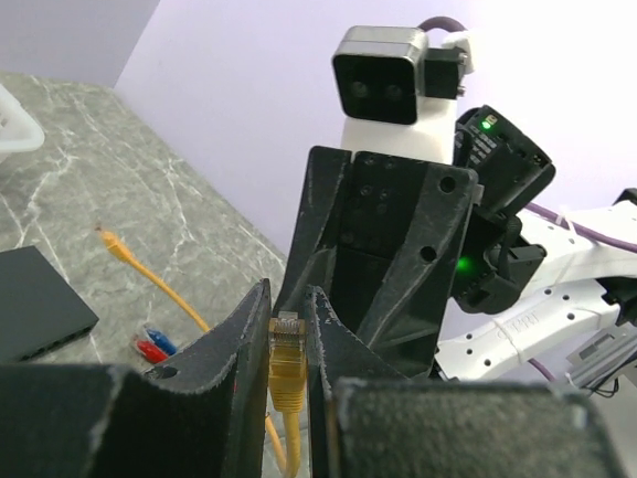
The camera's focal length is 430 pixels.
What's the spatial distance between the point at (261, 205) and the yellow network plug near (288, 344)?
Approx. 70.2 centimeters.
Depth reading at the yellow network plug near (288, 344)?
Approx. 13.6 centimeters.
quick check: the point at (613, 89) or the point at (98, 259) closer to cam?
The point at (98, 259).
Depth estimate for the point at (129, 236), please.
Approx. 55.0 centimeters.
